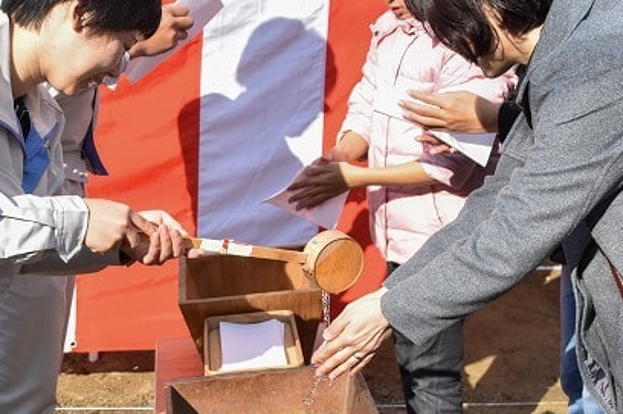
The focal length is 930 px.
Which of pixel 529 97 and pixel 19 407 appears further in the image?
pixel 19 407

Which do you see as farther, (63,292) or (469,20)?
(63,292)

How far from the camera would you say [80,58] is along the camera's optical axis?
1635 millimetres

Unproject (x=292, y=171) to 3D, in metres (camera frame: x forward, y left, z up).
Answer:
(3.42, 0.07, 0.13)

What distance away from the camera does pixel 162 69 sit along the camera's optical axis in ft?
10.7

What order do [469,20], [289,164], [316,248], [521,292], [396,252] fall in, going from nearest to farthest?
[469,20], [316,248], [396,252], [289,164], [521,292]

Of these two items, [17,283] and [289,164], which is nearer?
[17,283]

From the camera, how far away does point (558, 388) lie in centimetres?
383

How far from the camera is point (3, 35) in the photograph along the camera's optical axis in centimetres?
163

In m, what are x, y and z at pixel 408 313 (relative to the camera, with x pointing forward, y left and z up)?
(1.53, -0.16, -0.18)

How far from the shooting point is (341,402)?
1.92m

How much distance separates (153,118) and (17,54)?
1.65 meters

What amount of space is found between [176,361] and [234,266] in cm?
33

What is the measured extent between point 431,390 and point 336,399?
740mm

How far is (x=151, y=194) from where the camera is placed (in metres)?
3.41

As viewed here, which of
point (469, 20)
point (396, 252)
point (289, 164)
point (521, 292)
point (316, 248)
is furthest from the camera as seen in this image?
point (521, 292)

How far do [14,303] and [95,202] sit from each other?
31.9 inches

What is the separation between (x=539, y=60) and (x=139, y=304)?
2450 millimetres

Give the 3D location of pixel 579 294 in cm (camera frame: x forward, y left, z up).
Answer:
(158, -45, -15)

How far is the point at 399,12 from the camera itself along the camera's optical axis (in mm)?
2648

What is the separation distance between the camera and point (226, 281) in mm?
2588

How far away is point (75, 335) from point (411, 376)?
59.2 inches

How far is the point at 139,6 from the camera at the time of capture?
64.8 inches
